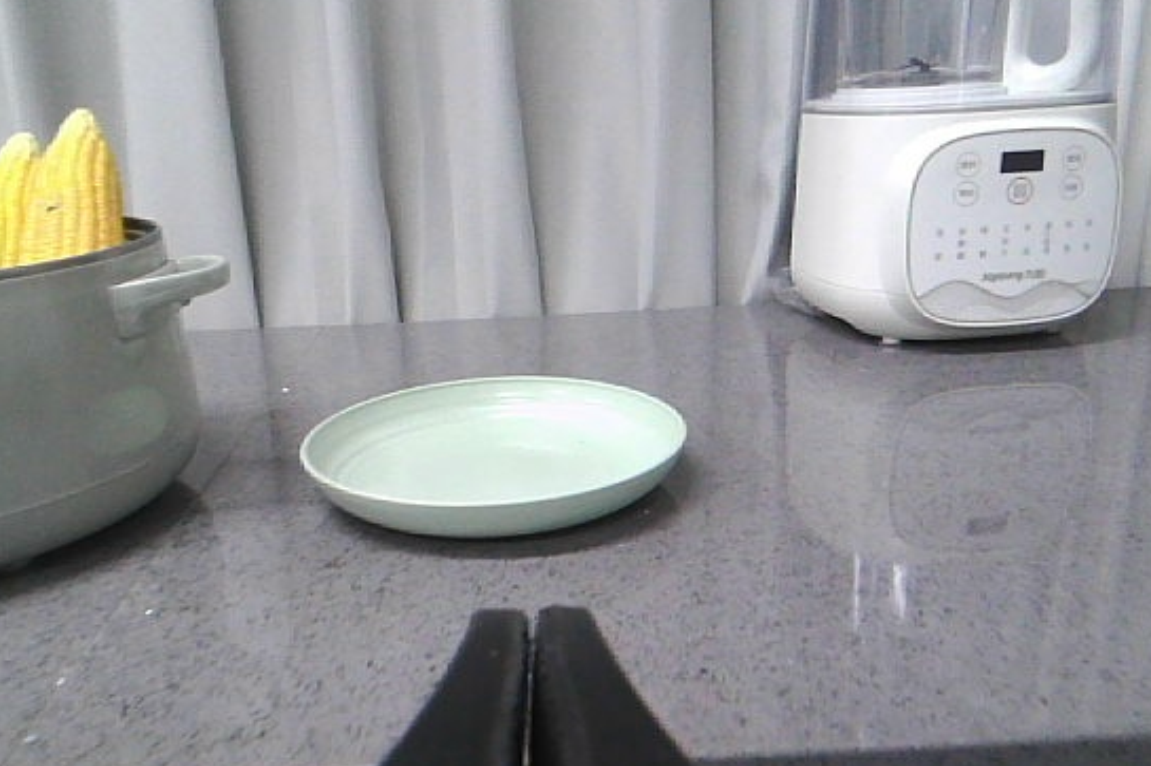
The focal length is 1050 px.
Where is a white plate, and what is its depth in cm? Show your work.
Pixel: (488, 456)
Endpoints: (308, 469), (683, 444)
Span in the image = sqrt((683 - 308)**2 + (469 - 444)**2) = 376 px
Physical span ~ 18.6 cm
Distance = focal length * physical span / span in the image = 1050 * 18.6 / 376 = 51.9 cm
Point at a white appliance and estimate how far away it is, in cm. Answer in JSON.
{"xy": [959, 171], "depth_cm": 69.7}
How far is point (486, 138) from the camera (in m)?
0.880
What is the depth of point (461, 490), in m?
0.522
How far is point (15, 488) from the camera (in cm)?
43.5
